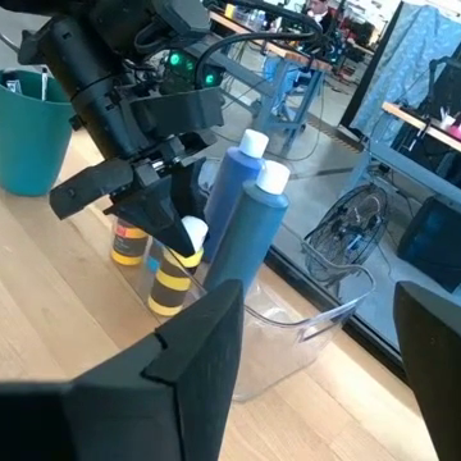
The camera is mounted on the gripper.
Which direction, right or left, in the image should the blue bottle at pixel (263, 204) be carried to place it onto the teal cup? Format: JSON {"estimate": "left"}
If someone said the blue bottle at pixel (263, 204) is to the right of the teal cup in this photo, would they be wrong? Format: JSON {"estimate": "no"}
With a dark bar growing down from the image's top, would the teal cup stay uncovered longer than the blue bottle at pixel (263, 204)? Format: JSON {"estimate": "no"}
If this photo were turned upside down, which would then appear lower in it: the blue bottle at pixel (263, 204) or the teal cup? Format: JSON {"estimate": "the teal cup"}
